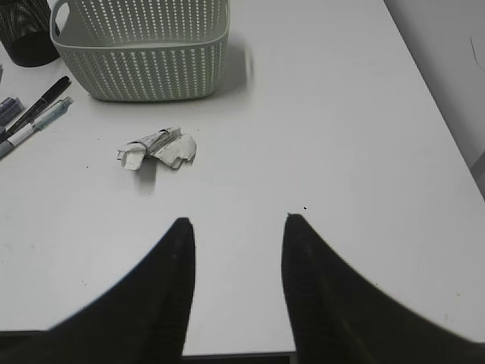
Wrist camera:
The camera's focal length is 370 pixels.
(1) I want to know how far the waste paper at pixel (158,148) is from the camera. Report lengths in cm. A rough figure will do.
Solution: The waste paper at pixel (158,148) sits about 42 cm away.
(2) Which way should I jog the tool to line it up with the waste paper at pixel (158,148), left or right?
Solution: Confirmed: left.
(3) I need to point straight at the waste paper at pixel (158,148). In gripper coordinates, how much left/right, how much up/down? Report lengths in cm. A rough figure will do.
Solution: The in-plane displacement from the gripper axis to the waste paper at pixel (158,148) amounts to 9 cm left and 8 cm down.
